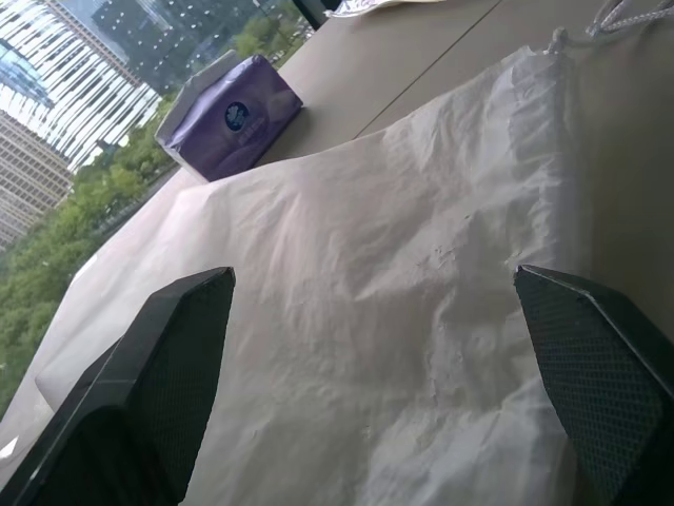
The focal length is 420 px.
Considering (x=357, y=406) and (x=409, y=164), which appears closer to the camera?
(x=357, y=406)

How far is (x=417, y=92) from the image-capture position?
31.1 centimetres

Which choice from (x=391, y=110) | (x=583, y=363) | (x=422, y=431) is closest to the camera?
(x=583, y=363)

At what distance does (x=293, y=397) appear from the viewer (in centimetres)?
14.0

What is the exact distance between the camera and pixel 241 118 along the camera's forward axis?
0.412 metres

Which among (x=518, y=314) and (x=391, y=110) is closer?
(x=518, y=314)

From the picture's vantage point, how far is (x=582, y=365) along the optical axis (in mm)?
74

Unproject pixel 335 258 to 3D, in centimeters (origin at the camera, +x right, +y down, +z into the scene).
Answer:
(-0.1, 0.1, 16.2)

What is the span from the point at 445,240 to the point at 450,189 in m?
0.027

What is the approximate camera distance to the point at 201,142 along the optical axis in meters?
0.400

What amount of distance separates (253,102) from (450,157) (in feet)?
1.000

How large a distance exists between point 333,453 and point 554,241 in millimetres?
86

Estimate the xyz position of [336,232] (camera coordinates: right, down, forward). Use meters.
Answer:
(0.000, -0.010, 0.171)

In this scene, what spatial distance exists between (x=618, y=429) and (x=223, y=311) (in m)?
0.076

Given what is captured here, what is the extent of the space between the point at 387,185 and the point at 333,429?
0.099 m

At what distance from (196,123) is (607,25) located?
0.331 meters

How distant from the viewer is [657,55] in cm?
17.1

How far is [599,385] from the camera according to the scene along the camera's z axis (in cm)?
6.9

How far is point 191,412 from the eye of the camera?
2.85 inches

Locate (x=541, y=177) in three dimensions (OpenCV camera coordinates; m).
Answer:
(0.063, -0.025, 0.128)

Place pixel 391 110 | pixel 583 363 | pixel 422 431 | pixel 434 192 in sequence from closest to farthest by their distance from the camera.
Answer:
pixel 583 363, pixel 422 431, pixel 434 192, pixel 391 110

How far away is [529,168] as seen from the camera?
0.433 feet

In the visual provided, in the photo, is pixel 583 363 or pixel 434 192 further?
pixel 434 192
